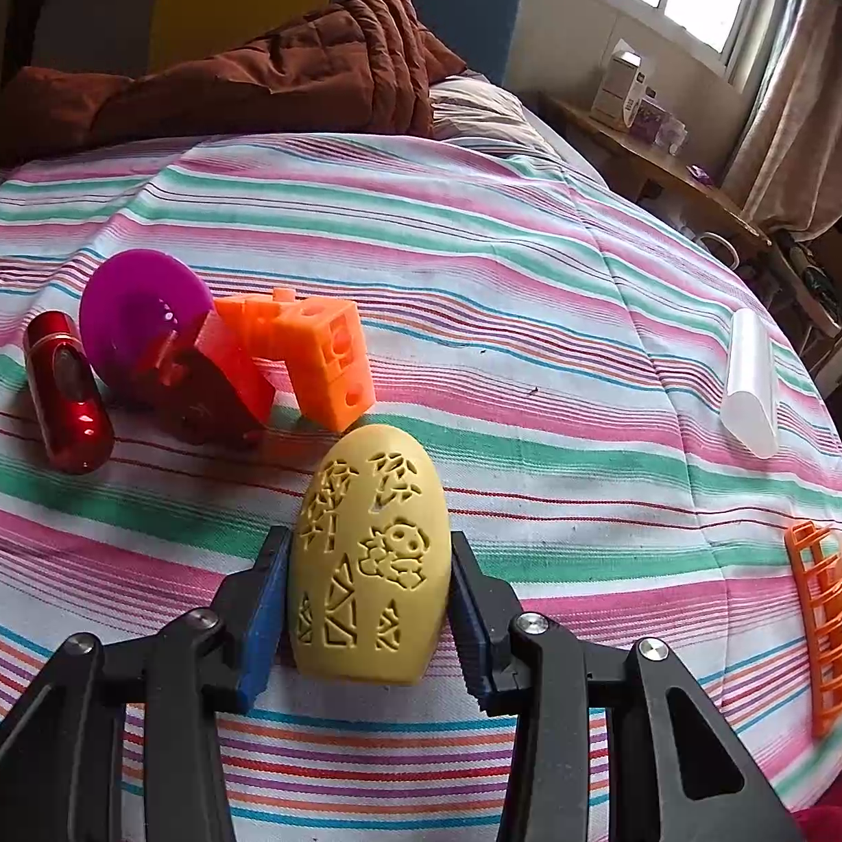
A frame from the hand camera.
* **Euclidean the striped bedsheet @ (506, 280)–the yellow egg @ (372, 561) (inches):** 7.1
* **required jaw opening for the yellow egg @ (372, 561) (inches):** 1.6
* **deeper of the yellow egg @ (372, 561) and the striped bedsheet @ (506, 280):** striped bedsheet
